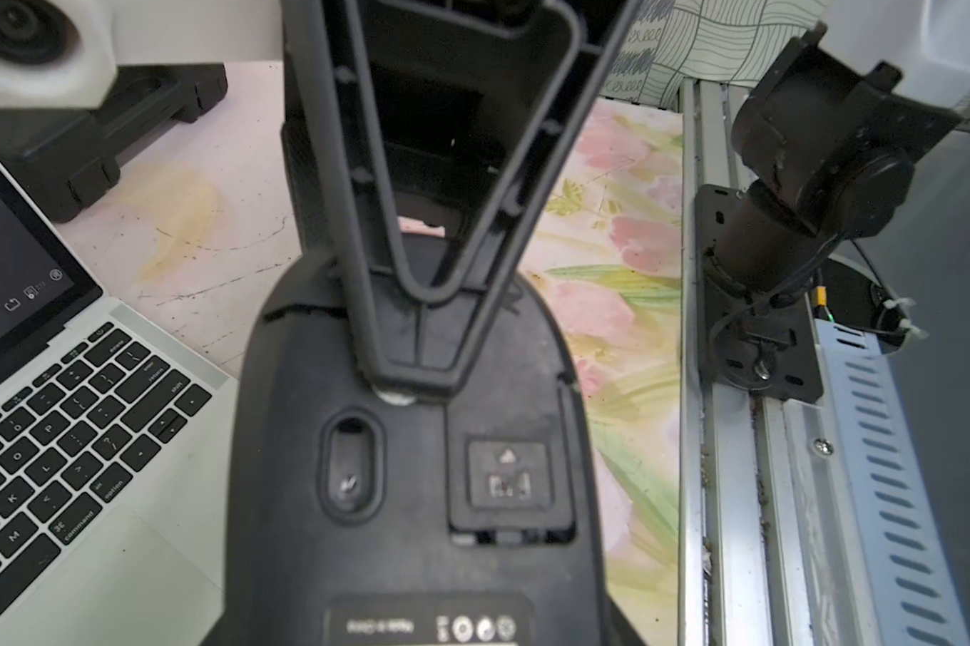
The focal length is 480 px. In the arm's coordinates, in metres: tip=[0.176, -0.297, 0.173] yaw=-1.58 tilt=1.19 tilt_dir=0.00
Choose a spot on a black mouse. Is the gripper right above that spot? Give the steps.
Black mouse: pixel (404, 502)
Spot straight below the gripper: (414, 598)
Gap right in the image: about 0.000 m
Gap up in the image: about 0.001 m
Image right, in the arm's axes = (cos(yaw), sin(yaw)) = (cos(-1.58), sin(-1.58)) = (-0.009, -1.000)
Image up, in the arm's axes = (-sin(yaw), cos(yaw)) = (1.000, -0.009)
Move = gap right * image right + gap up * image up = 0.000 * (-0.009, -1.000) + 0.001 * (1.000, -0.009) = (0.001, 0.000) m
New position = tip + move = (0.176, -0.297) + (0.001, 0.000) = (0.177, -0.297) m
Length of the move = sqrt(0.001^2 + 0.000^2) = 0.001 m
Lined up (within 0.02 m)? 0.001 < 0.02, so yes
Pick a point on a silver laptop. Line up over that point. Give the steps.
Silver laptop: pixel (56, 636)
Spot straight below the gripper: (414, 598)
Gap right in the image: about -0.167 m
Gap up in the image: about 0.020 m, ignoring height (the point only appears below the landing spot because of the viewpoint)
Image right, in the arm's axes = (cos(yaw), sin(yaw)) = (cos(-1.58), sin(-1.58)) = (-0.009, -1.000)
Image up, in the arm's axes = (-sin(yaw), cos(yaw)) = (1.000, -0.009)
Move = gap right * image right + gap up * image up = -0.167 * (-0.009, -1.000) + 0.020 * (1.000, -0.009) = (0.022, 0.167) m
New position = tip + move = (0.176, -0.297) + (0.022, 0.167) = (0.198, -0.130) m
Length of the move = sqrt(0.022^2 + 0.167^2) = 0.168 m
Lined up already (within 0.02 m)? 0.168 >= 0.02, so no
